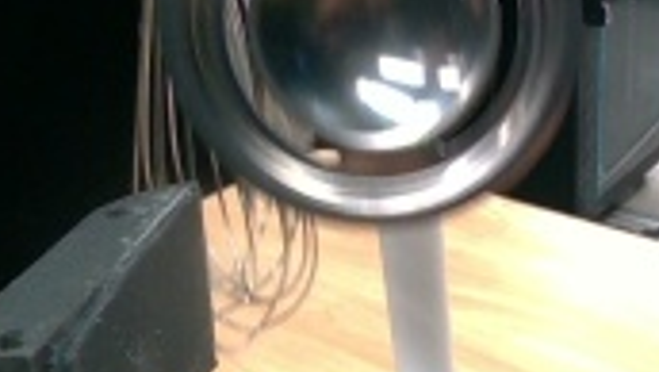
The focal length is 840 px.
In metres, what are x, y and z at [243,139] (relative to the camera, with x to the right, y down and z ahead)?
(-0.017, -0.009, 0.179)

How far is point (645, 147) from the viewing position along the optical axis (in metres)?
2.015

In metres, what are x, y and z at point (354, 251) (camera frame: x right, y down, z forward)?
(0.019, 0.046, 0.587)

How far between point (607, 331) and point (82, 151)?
1047 millimetres

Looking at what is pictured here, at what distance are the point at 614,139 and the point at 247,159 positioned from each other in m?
1.819

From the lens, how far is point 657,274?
507 mm

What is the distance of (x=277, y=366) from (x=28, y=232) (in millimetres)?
948

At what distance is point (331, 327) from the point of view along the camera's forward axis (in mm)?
506

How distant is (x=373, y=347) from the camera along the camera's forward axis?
482mm

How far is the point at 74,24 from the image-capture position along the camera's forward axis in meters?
1.291

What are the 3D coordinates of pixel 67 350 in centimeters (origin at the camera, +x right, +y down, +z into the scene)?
(-2.1, 1.4, 7.3)

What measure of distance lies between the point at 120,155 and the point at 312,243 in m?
0.864

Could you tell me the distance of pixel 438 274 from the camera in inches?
9.60

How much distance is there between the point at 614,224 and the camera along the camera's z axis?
6.247ft

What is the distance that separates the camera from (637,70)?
1.868m

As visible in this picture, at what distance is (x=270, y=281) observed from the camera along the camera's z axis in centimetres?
56.7
